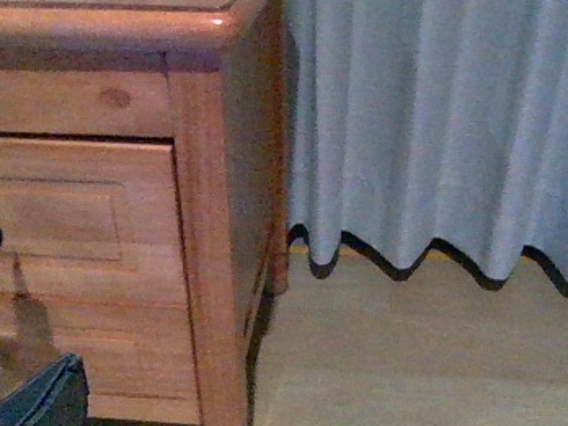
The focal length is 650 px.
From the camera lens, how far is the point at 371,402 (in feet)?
2.659

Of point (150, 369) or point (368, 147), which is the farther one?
point (368, 147)

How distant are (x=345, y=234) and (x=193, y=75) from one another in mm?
633

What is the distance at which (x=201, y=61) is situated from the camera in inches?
18.35

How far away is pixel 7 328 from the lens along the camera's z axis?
0.609 metres

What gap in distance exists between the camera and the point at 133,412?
2.148ft

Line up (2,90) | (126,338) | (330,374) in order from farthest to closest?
(330,374)
(126,338)
(2,90)

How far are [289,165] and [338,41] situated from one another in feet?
0.693

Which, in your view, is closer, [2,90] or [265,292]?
[2,90]

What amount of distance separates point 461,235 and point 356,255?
0.592ft

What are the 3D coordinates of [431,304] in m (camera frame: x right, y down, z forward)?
(0.226, 0.140, 0.984)

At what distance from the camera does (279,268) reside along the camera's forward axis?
982 mm

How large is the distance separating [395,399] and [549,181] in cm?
42.0

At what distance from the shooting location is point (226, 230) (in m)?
0.531

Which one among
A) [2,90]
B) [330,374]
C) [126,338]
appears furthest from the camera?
[330,374]

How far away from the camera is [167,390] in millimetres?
638

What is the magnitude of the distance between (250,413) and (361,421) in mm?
137

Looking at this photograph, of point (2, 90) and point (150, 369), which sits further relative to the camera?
point (150, 369)

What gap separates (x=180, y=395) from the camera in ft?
2.095

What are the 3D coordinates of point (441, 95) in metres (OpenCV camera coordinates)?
(0.222, -0.165, 0.911)

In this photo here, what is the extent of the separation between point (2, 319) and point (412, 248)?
0.632m

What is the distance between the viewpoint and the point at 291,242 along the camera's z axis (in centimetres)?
112.7

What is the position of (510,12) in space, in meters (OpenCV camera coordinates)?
(0.296, -0.263, 0.847)
